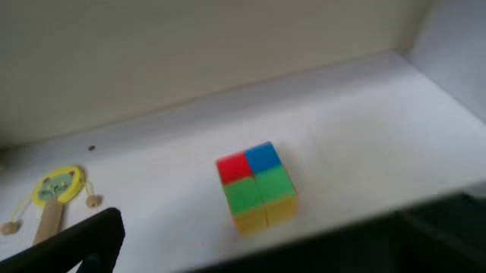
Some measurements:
Can I get the width of the colour cube? No need to be exact.
Answer: 51 millimeters
Which of the colour cube and the flat yellow rattle drum is at the front, depth-wise?
Answer: the colour cube
